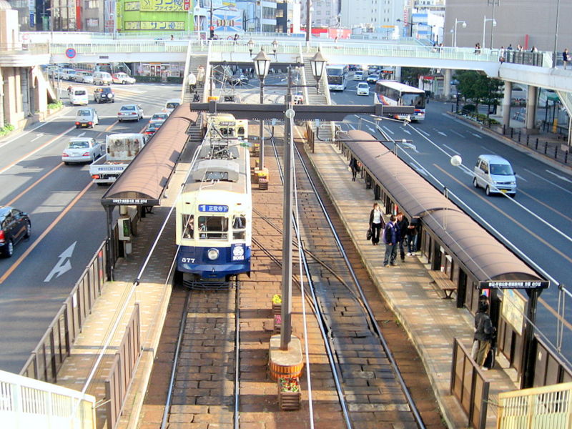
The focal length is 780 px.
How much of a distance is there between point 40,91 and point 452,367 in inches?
2089

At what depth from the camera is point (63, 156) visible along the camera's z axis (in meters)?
41.9

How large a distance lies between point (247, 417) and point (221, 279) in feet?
25.1

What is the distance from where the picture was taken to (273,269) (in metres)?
24.7

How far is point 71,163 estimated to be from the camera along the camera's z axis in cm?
4262

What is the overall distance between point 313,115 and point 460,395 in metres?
6.62

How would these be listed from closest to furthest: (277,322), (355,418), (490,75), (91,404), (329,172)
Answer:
(91,404)
(355,418)
(277,322)
(329,172)
(490,75)

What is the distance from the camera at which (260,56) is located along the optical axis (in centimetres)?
2028

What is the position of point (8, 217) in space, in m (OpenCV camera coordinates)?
(-9.04, 0.08, 25.59)

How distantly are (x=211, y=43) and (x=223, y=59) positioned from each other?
255 cm

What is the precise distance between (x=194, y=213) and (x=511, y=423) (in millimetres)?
11467

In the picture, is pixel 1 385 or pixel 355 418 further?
pixel 355 418

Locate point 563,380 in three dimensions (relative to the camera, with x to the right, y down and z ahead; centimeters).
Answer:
(471, 283, 1334)

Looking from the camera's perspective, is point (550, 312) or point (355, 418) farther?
point (550, 312)

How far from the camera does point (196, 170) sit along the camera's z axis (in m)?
23.4

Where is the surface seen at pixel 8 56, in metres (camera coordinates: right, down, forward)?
(-18.41, -10.53, 52.12)

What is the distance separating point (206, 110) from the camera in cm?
1789

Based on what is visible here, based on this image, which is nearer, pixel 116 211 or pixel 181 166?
pixel 116 211

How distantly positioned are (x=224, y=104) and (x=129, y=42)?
4668cm

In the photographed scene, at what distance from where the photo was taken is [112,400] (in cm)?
1323

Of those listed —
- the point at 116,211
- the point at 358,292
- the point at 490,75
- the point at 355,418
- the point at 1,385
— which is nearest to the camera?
the point at 1,385

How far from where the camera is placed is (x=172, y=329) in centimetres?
1966

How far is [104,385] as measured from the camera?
1405 cm
